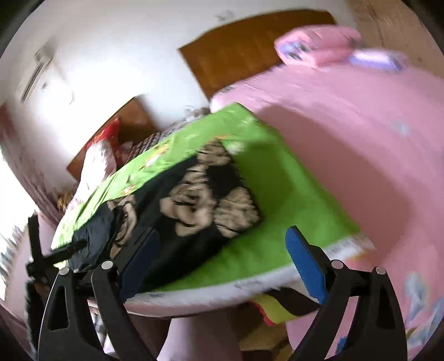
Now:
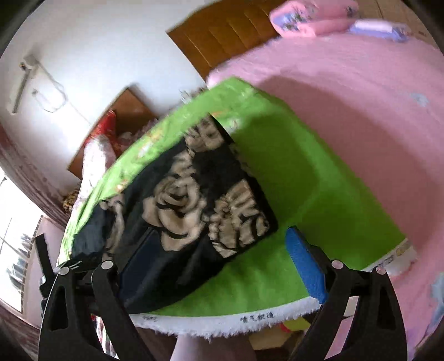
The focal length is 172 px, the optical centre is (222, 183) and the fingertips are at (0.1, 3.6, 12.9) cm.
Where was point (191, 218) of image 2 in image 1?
[200, 212]
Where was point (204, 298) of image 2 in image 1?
[205, 273]
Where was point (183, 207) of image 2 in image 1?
[195, 205]
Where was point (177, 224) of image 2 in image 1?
[189, 216]
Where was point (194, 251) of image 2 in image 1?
[200, 235]
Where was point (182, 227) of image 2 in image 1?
[193, 219]
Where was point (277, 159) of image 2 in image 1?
[266, 176]
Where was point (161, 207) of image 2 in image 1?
[179, 204]
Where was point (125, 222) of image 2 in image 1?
[137, 217]
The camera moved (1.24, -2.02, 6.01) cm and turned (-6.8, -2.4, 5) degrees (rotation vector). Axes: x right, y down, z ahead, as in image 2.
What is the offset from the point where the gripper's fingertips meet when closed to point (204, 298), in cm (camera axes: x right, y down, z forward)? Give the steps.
Same point in image 1: (205, 273)
Lens distortion: too large to triangulate
Estimated depth ~ 12.3 cm
Right of the camera ~ -1.5 cm
Down from the camera ~ 9.9 cm
From the fingertips = (right, down, depth) - fingertips = (-1.5, 9.9, 12.3) - (0.1, 3.6, 12.9) = (-1.6, 6.3, -0.6) cm
Is that point where the fingertips would close? no
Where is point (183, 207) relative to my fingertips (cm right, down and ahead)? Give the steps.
Same point in image 1: (195, 205)
Lens distortion: small
Without the rotation = (195, 205) rotated by (6.8, 2.4, -5) degrees = (204, 186)
Parallax in x = 204 - 183 = 21 px
Pixels from centre = 204 - 222 = -18 px
Depth = (focal length * move right - pixels from centre * move ahead) / parallax = (172 * 1.24 - (-18) * 6.01) / 21 = (213.28 - (-108.18)) / 21 = 321.46 / 21 = 15.3 cm
Right of the camera = (x - centre x) * depth / focal length = (183 - 222) * 15.3 / 172 = -3.5 cm
Down from the camera = (y - centre y) * depth / focal length = (207 - 183) * 15.3 / 172 = 2.1 cm
From the fingertips = (right, down, depth) - fingertips = (-3.5, 2.1, 15.3) - (0.1, 3.6, 12.9) = (-3.6, -1.5, 2.4) cm
Is that point where the fingertips would close? no
